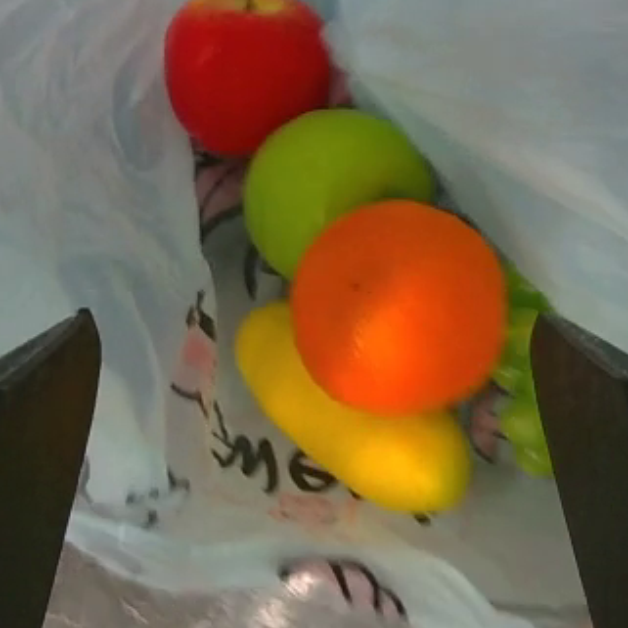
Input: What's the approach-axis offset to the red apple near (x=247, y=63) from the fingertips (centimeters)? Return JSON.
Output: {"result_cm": 19.2}
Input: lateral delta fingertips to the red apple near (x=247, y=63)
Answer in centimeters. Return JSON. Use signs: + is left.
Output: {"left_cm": 3.1}
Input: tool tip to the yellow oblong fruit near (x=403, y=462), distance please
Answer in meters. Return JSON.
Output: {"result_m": 0.146}
